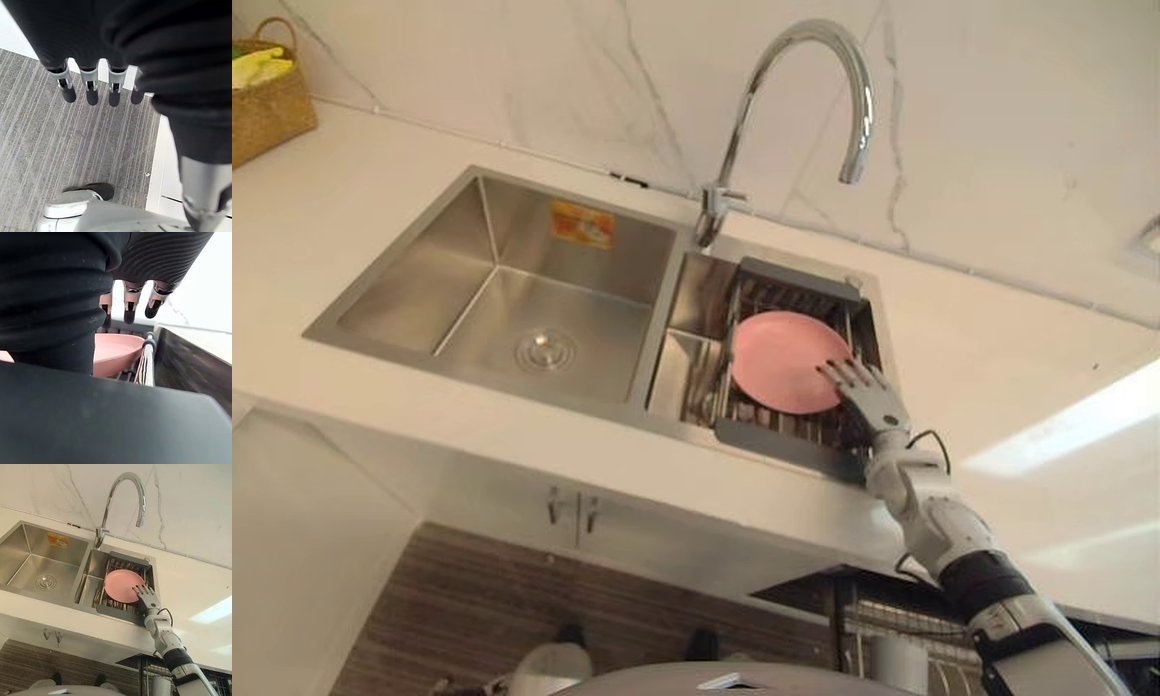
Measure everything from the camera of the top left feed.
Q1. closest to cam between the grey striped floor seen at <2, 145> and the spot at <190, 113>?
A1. Looks like the spot at <190, 113>.

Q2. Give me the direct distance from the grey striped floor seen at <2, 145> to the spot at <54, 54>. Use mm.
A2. 620 millimetres or so.

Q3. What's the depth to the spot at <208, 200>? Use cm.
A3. 9.8 centimetres or so.

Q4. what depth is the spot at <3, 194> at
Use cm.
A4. It's roughly 51.0 centimetres from the lens.

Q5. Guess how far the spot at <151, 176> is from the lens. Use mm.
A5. Looks like 625 millimetres.

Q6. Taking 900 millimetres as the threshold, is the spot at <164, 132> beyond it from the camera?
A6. Nope

